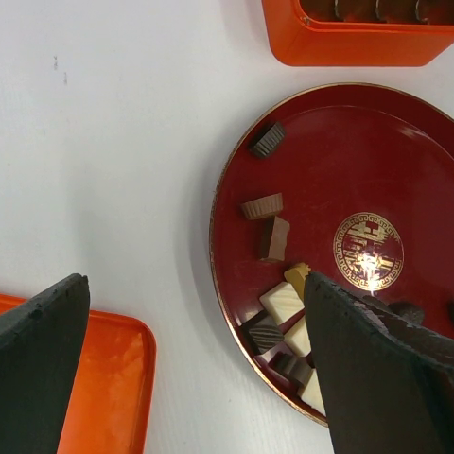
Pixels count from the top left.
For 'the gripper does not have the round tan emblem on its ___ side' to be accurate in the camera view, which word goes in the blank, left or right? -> left
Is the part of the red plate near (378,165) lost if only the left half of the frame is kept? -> yes
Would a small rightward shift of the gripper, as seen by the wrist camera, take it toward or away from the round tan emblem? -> toward
